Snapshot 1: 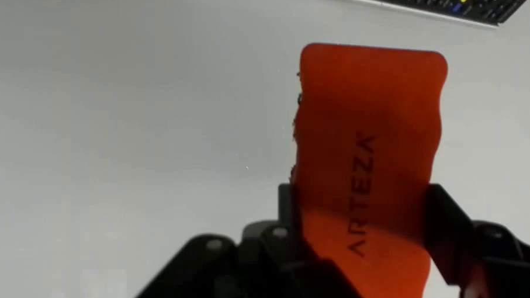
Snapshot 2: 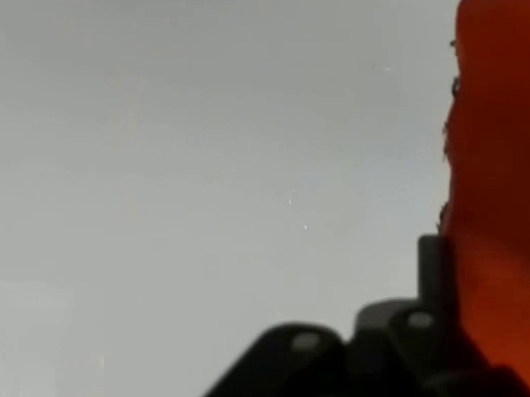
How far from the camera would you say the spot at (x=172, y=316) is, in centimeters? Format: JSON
{"result_cm": 34.9}
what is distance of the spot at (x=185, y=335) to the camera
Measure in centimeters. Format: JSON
{"result_cm": 35.1}
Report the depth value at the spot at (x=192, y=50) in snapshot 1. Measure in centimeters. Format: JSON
{"result_cm": 32.3}
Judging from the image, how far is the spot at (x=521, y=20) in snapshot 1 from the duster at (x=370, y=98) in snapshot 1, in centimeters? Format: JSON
{"result_cm": 40.1}
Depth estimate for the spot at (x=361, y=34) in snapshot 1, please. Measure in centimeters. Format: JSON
{"result_cm": 38.1}
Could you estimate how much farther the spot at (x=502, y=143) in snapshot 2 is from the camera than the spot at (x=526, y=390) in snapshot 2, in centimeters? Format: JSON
{"result_cm": 5.5}
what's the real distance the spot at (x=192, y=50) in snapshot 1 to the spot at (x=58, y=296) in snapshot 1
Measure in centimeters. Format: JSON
{"result_cm": 20.2}
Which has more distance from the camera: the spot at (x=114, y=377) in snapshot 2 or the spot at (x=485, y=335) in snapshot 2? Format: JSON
{"result": "spot at (x=114, y=377) in snapshot 2"}
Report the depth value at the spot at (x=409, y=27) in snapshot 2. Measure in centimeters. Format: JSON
{"result_cm": 35.3}
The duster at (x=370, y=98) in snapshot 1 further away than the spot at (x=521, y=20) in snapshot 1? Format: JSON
{"result": false}
